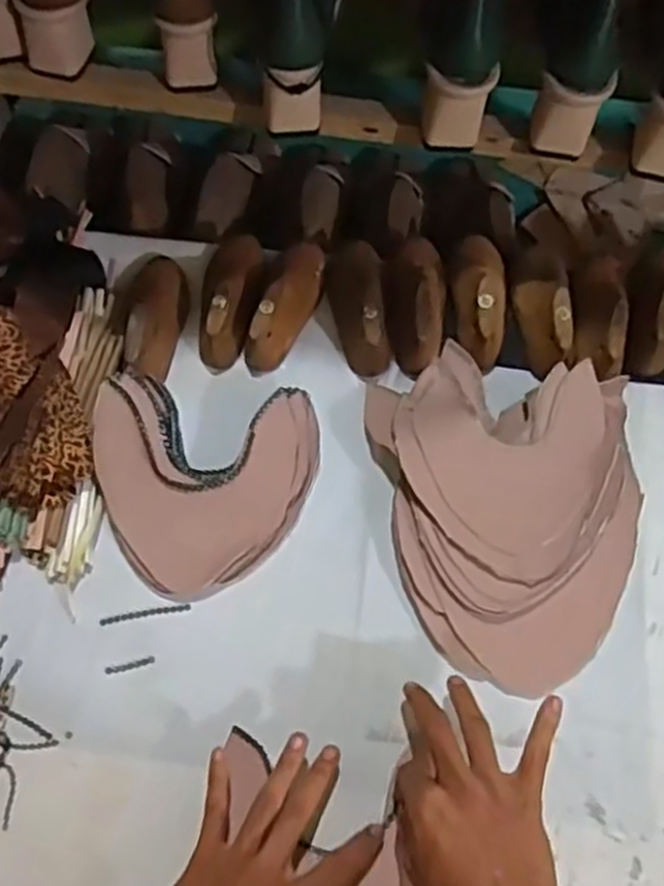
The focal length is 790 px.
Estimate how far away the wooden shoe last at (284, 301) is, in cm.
71.0
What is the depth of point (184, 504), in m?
0.607
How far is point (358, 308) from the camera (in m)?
0.686
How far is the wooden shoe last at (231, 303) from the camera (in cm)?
71.6
